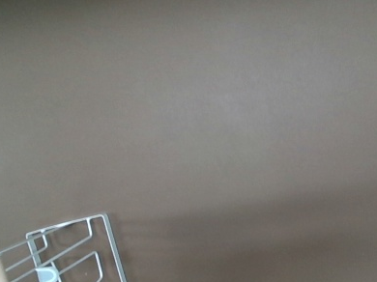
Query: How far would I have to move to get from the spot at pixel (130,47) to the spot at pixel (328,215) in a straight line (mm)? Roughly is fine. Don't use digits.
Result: Three hundred eighty-one millimetres.
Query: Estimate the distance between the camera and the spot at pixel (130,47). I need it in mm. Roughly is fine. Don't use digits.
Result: Five hundred seventy-six millimetres.
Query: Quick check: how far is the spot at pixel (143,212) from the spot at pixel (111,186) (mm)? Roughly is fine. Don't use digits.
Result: Sixty-three millimetres.
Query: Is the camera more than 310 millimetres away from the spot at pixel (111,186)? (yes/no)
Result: Yes.
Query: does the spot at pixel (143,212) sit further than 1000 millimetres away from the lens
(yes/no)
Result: No.
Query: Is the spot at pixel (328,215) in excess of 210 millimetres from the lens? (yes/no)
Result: Yes.
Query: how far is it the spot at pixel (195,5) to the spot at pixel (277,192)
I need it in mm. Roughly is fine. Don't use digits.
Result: Two hundred ninety-six millimetres.
